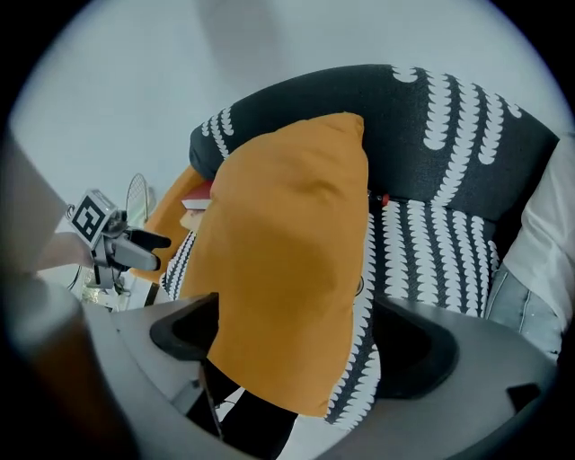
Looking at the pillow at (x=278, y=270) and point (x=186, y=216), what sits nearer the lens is the pillow at (x=278, y=270).
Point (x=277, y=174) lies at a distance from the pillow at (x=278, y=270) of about 13.8 centimeters.
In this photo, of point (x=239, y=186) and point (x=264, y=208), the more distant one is point (x=239, y=186).
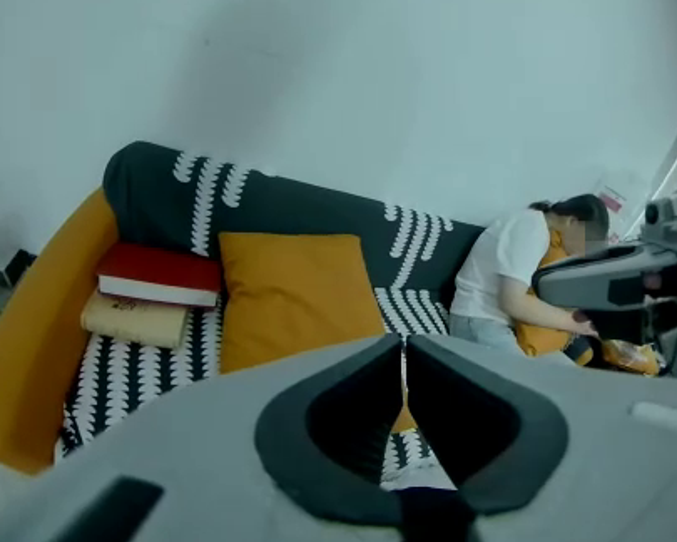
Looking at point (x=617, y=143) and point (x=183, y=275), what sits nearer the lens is point (x=183, y=275).
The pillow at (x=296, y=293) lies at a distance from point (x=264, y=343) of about 12.1 centimeters.
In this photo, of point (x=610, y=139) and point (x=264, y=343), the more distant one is point (x=610, y=139).
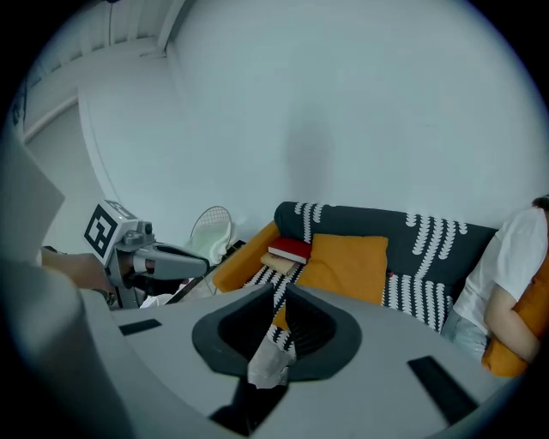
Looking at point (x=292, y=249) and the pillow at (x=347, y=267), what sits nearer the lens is the pillow at (x=347, y=267).
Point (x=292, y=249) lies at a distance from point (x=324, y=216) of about 26.9 centimeters.
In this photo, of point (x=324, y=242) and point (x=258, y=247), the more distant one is point (x=258, y=247).
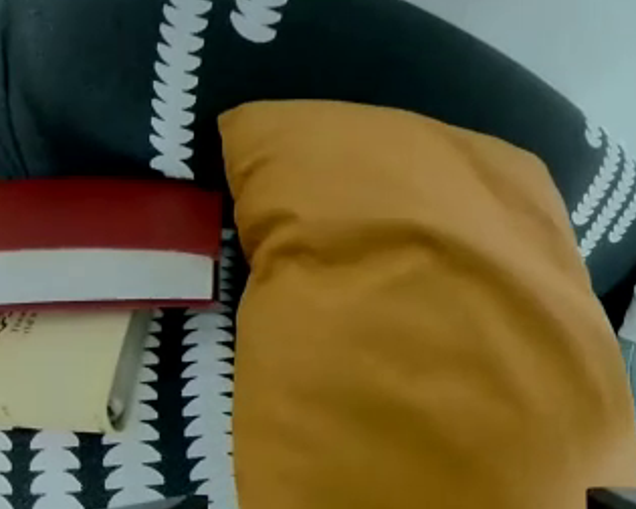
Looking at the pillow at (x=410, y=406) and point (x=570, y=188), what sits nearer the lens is the pillow at (x=410, y=406).
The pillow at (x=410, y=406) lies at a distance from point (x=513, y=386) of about 6.8 centimeters.
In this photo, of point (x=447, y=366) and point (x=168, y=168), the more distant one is point (x=168, y=168).
